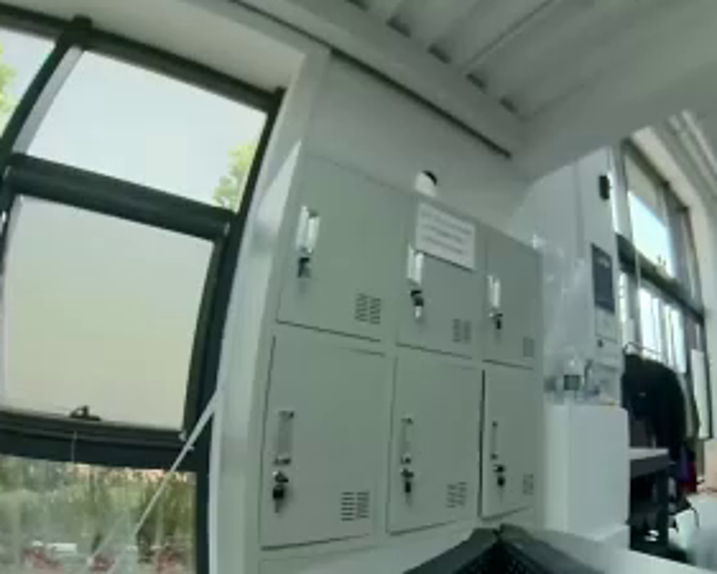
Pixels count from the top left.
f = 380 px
1. Work out whether the spot at (509, 475) or the spot at (685, 330) is the more distant one.
Comparing the spot at (509, 475) with the spot at (685, 330), the object at greater depth is the spot at (685, 330).
2. Give the depth of the spot at (649, 85) relative to the camera. [m]
The spot at (649, 85) sits 1.3m from the camera.
3. Work out how far the spot at (577, 493) is from the spot at (649, 85). [m]
The distance of the spot at (577, 493) from the spot at (649, 85) is about 1.8m.
4. What depth does the camera see the spot at (350, 70) at? [m]
In camera coordinates, the spot at (350, 70) has a depth of 1.7m.
